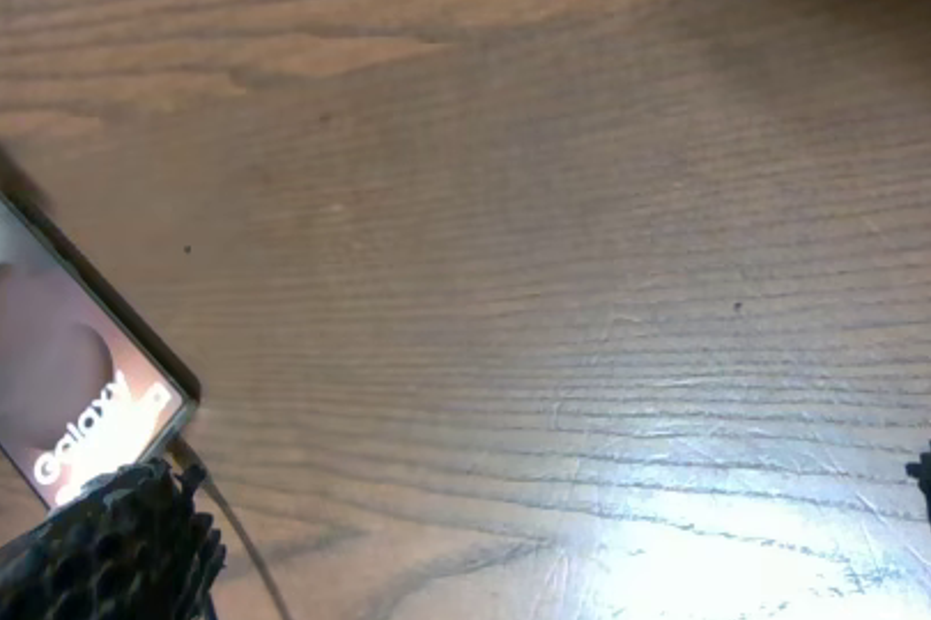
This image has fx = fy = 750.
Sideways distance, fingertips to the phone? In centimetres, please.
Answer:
20.9 centimeters left
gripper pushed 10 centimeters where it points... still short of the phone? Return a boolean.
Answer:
True
